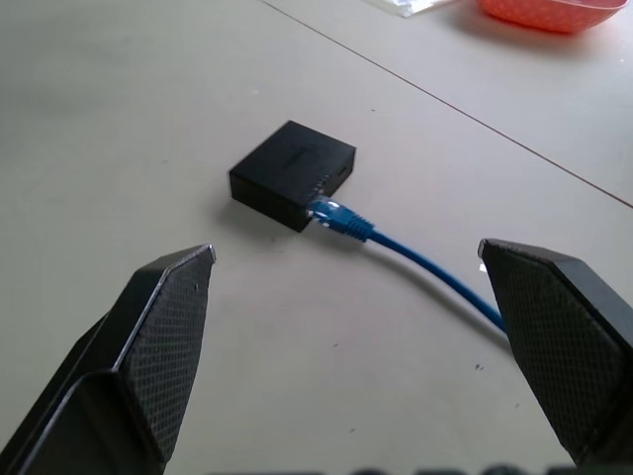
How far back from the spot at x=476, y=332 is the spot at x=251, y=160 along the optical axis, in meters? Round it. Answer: roughly 0.04 meters
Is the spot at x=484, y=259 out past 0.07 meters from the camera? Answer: yes
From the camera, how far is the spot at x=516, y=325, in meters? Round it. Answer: roughly 0.08 meters
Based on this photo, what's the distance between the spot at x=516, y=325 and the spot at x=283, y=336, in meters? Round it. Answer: roughly 0.09 meters
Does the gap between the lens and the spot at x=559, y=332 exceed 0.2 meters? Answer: no
